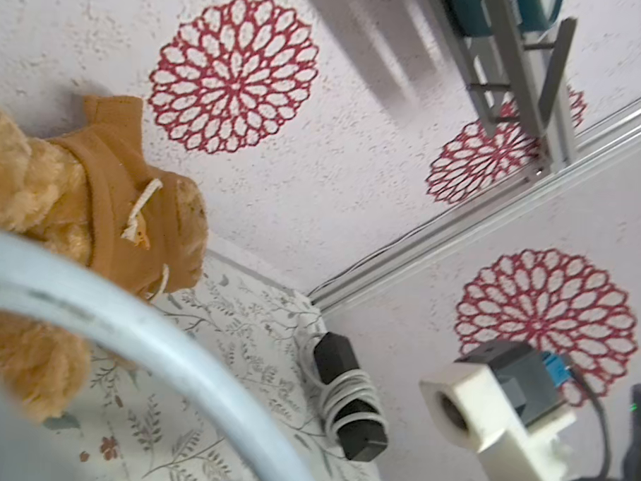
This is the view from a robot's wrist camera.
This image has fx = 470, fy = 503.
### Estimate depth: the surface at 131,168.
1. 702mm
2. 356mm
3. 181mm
2

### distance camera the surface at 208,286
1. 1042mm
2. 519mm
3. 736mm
2

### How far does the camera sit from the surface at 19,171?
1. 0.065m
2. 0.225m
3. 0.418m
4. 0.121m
2

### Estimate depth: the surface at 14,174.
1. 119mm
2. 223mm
2

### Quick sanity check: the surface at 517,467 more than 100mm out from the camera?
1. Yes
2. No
1

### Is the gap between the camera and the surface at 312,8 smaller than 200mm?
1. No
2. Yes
1

